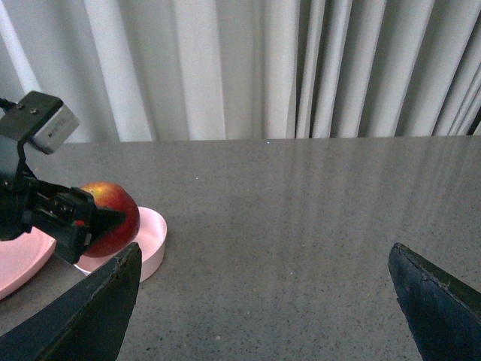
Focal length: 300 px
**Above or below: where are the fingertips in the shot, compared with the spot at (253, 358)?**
The fingertips appear above the spot at (253, 358) in the shot.

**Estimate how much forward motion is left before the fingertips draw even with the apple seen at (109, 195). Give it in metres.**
0.200 metres along the approach axis.

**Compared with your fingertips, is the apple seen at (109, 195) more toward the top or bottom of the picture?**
The apple seen at (109, 195) is nearer the top of the picture than the fingertips.

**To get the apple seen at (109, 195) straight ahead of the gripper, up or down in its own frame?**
In the gripper's own frame, pointing straight at the apple seen at (109, 195) requires the gripper to move down.

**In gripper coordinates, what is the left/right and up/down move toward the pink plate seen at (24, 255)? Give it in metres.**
Move the gripper 0.310 metres left and 0.222 metres down.

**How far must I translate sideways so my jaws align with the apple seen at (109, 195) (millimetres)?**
152 millimetres left or so.

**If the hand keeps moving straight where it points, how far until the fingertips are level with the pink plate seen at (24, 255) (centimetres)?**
Still 23.0 centimetres.

